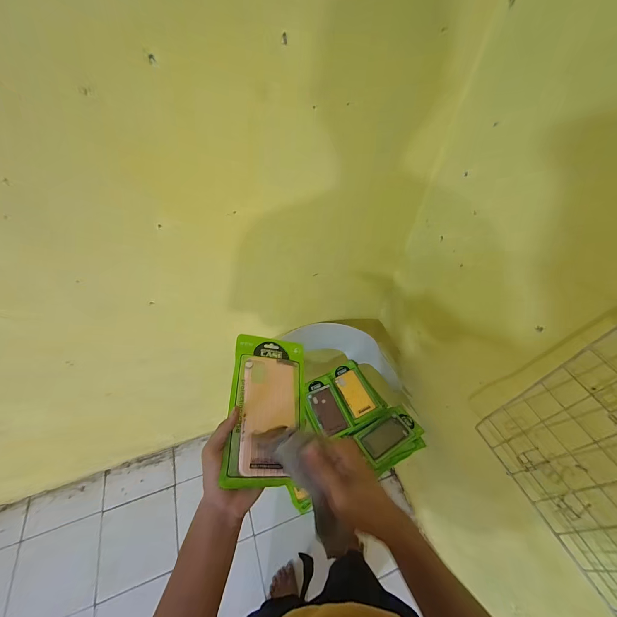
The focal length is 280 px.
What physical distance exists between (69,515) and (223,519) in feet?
4.84

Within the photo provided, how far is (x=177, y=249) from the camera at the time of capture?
3.780 ft

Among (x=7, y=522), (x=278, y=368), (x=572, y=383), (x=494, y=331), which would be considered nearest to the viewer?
(x=278, y=368)

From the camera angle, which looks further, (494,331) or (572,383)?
(494,331)

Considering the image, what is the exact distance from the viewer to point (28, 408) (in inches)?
45.54

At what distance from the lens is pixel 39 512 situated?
4.045ft

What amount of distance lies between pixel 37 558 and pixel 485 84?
7.063 ft

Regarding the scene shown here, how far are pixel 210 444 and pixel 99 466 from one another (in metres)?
1.42

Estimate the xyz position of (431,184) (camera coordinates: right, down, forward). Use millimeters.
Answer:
(313, -316, 716)

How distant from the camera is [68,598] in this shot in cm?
110.0

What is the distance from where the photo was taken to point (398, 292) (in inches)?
38.01

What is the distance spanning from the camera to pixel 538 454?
1.923 ft

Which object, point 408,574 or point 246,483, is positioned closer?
point 408,574

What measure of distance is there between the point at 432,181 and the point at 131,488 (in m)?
1.74

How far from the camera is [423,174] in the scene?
2.315 ft

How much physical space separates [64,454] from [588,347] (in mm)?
1875

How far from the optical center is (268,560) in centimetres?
116.6

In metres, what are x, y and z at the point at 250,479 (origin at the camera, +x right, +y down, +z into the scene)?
(-0.072, 0.214, 0.352)

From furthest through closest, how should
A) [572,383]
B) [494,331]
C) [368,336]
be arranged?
[368,336]
[494,331]
[572,383]

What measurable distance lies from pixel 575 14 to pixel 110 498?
6.674 feet

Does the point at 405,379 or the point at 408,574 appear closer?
the point at 408,574

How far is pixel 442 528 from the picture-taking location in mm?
1105

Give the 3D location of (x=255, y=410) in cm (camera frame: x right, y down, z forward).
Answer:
(-7.5, 14.4, 39.7)
